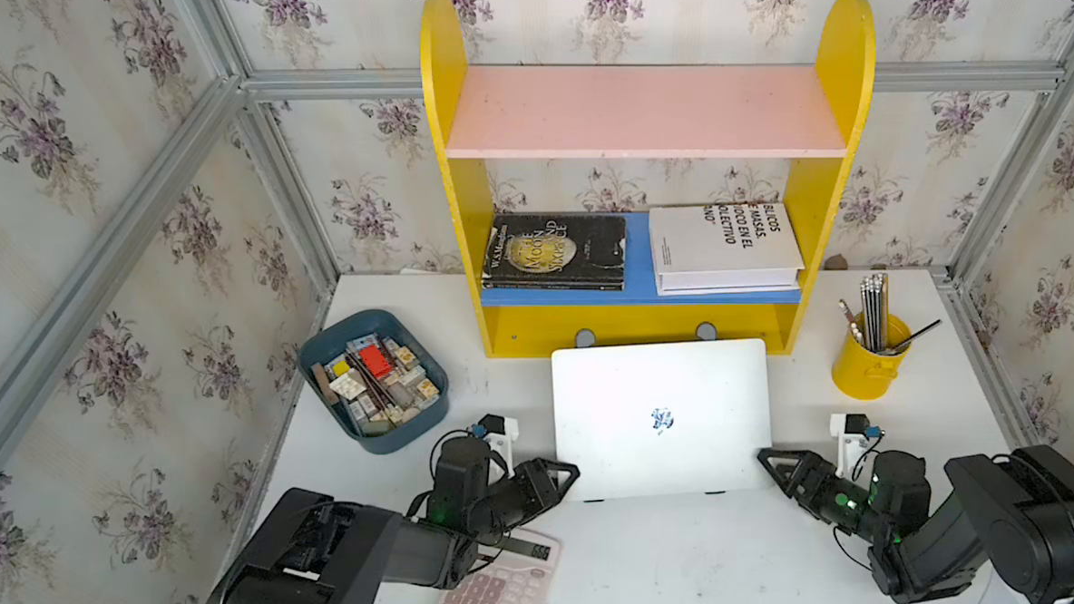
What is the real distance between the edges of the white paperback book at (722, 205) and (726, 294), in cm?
15.4
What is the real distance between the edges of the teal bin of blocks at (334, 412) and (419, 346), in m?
0.161
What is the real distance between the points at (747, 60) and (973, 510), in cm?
70.5
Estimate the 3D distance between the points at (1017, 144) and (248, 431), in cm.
129.1
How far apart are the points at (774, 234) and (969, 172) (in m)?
0.377
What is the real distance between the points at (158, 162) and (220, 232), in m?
0.158
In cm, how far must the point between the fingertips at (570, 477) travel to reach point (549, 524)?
7.2
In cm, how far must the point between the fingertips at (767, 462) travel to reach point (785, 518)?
8.1
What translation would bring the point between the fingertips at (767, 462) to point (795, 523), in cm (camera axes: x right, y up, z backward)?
3.6, -8.3, 1.5
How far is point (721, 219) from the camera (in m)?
1.059
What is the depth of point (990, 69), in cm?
96.5
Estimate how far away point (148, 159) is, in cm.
80.1
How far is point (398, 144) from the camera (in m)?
1.078
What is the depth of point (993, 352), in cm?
118.0
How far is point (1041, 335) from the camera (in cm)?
107.0
